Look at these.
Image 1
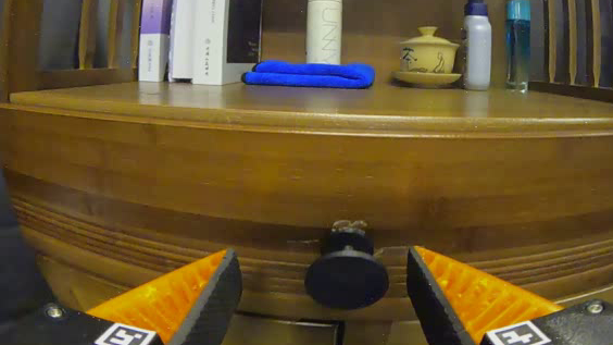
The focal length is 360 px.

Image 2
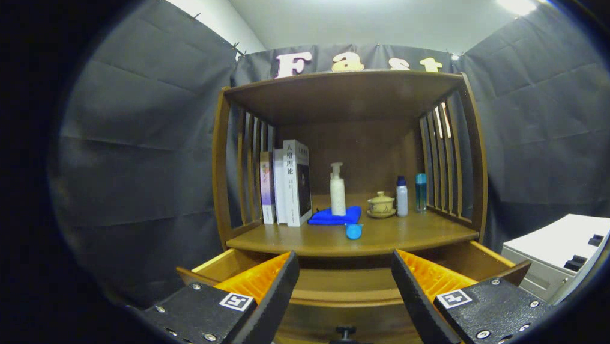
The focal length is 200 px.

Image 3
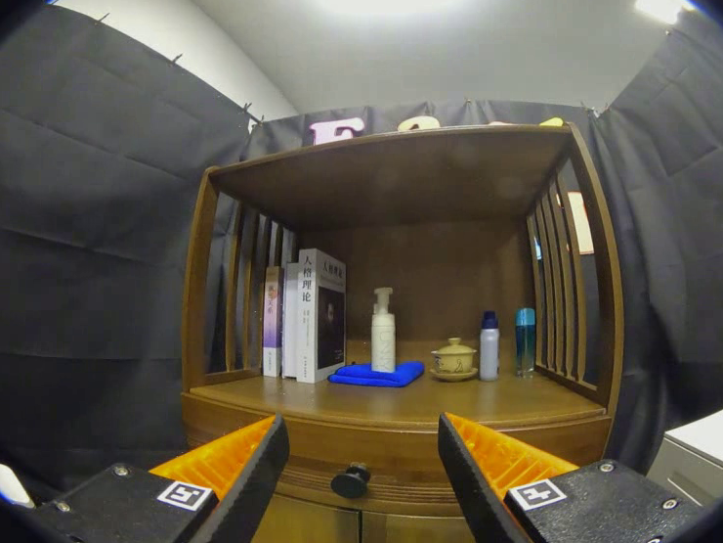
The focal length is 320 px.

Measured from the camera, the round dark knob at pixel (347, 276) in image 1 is 15 cm away.
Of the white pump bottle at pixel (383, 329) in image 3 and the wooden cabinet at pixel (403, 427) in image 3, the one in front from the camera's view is the wooden cabinet.
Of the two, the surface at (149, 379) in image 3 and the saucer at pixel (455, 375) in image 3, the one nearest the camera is the saucer at pixel (455, 375) in image 3.
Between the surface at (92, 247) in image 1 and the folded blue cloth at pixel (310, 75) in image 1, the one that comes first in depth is the surface at (92, 247) in image 1.
